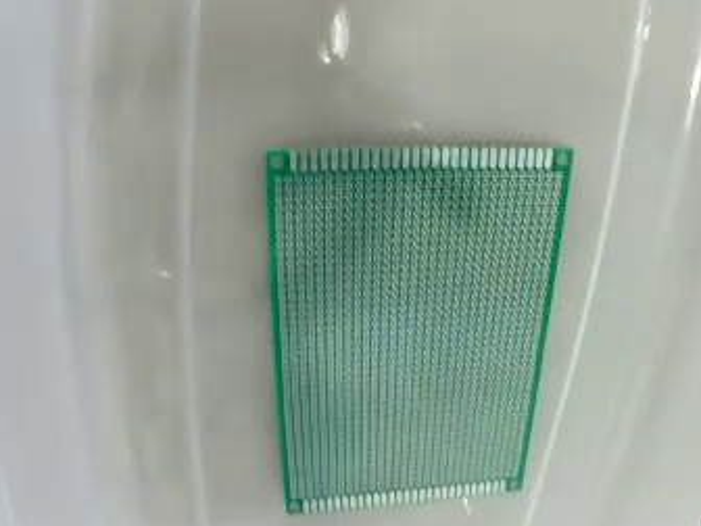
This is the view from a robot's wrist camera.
Edge to edge, how wide is the perfboard PCB at <420, 328>?
a: 37 mm
b: 81 mm
c: 17 mm
d: 178 mm
b

